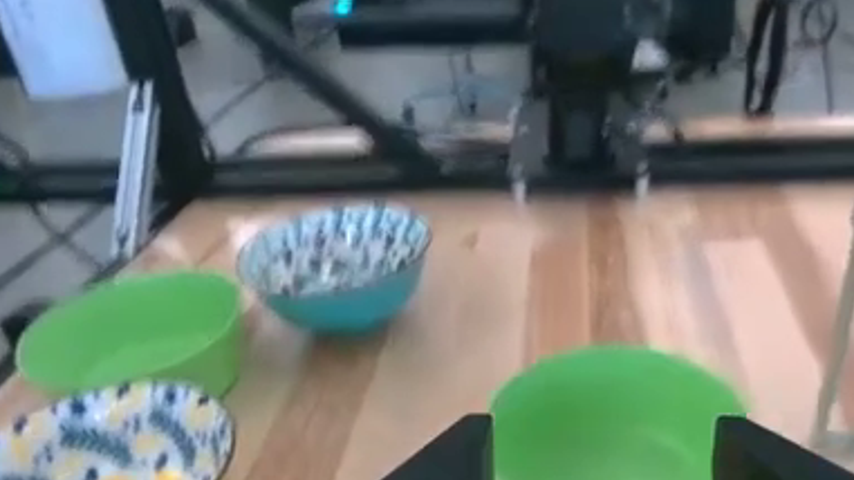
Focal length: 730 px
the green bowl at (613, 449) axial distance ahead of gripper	23.1 cm.
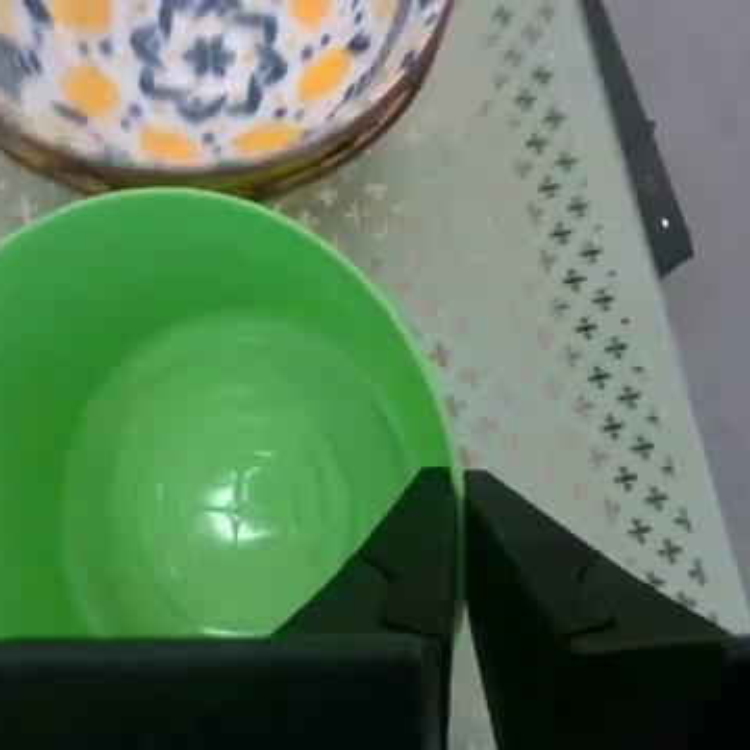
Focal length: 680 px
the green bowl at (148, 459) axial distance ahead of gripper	4.1 cm.
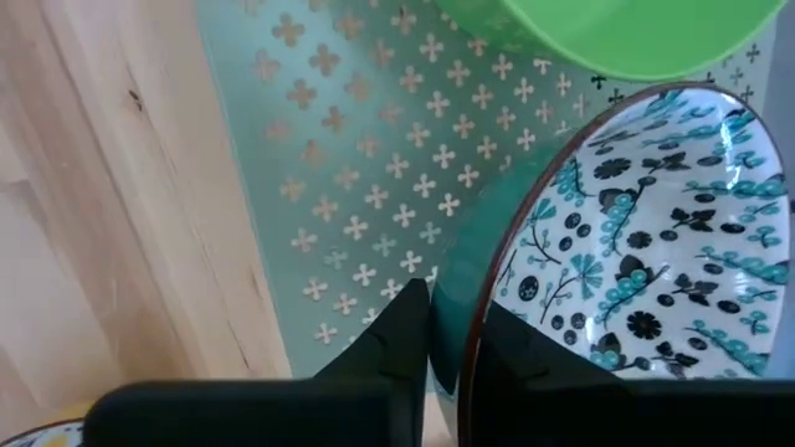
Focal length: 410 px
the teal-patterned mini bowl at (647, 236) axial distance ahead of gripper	4.6 cm.
